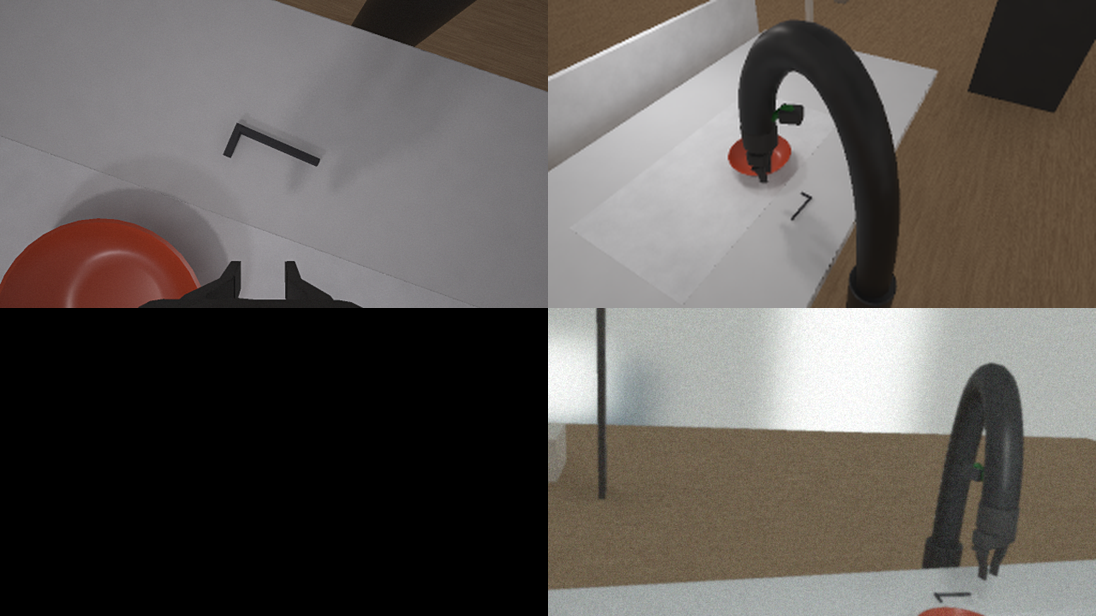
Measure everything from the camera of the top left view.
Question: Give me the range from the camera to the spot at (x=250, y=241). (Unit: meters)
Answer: Approx. 0.247 metres

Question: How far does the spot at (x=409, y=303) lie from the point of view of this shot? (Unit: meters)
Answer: Approx. 0.248 metres

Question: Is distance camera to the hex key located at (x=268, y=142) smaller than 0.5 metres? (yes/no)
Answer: Yes

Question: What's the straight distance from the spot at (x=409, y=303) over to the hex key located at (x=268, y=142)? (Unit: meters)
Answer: Approx. 0.188 metres

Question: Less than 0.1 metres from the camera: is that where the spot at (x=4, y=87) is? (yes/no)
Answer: No

